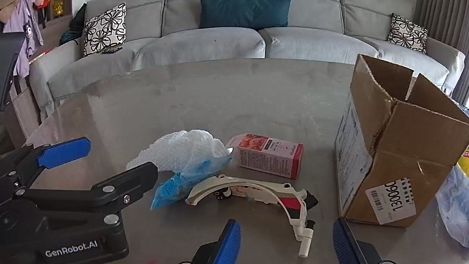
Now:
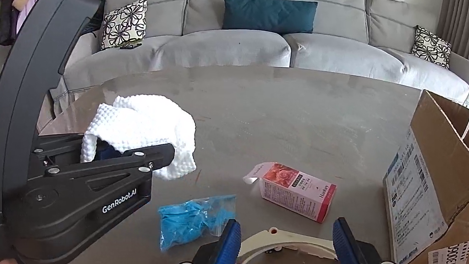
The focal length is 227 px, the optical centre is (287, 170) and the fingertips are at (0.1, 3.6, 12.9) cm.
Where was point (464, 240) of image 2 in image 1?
[400, 177]
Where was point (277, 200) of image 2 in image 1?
[253, 165]
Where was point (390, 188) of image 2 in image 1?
[338, 147]
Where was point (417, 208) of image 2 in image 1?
[352, 153]
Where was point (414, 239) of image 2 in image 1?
[351, 181]
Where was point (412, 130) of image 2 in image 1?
[350, 90]
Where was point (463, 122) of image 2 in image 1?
[407, 82]
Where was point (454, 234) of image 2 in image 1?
[383, 167]
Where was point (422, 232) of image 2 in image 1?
[355, 172]
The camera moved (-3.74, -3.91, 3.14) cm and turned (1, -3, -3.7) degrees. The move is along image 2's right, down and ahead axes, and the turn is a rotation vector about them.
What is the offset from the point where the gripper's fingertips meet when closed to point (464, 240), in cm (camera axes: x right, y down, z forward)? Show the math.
Same point in image 1: (400, 177)
Lens distortion: too large to triangulate
Depth by eye ≈ 12.5 cm
Right of the camera ≈ 13.3 cm
Down from the camera ≈ 5.3 cm
From the fingertips = (right, down, depth) - fingertips = (13.3, 5.3, 12.5) - (0.1, 3.6, 12.9) = (13.2, 1.7, -0.4) cm
If I closed now, would that point be between the fingertips? no
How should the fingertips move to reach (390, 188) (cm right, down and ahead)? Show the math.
Same point in image 1: (338, 147)
Lens distortion: too large to triangulate
Depth by eye ≈ 23.4 cm
Right of the camera ≈ 11.5 cm
Down from the camera ≈ 2.1 cm
From the fingertips = (right, down, depth) - fingertips = (11.5, 2.1, 23.4) - (0.1, 3.6, 12.9) = (11.4, -1.5, 10.5) cm
If I closed now, would that point be between the fingertips? no
